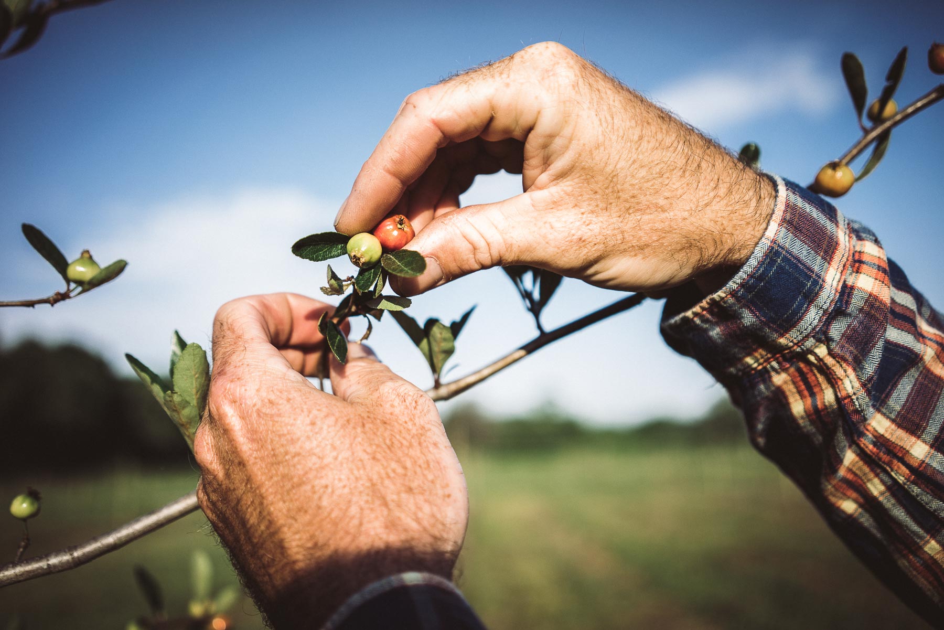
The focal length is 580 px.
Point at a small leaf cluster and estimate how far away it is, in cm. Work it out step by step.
Position in the image: (357, 285)
Opposite edges: (299, 239), (401, 310)
Span in pixels = √((401 − 299)² + (310 − 239)²) = 124 px
True span ≈ 4.4 cm
Distance = focal length × true span / span in pixels = 580 × 4.4 / 124 = 20.6 cm
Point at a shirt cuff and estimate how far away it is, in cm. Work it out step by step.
Position in the image: (769, 291)
Opposite edges: (703, 364), (839, 213)
Span in pixels = √((839 − 703)² + (364 − 213)²) = 203 px
True span ≈ 7.7 cm
Distance = focal length × true span / span in pixels = 580 × 7.7 / 203 = 22.0 cm
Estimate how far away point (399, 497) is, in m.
0.170
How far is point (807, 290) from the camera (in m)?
0.214
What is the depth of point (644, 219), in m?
0.204
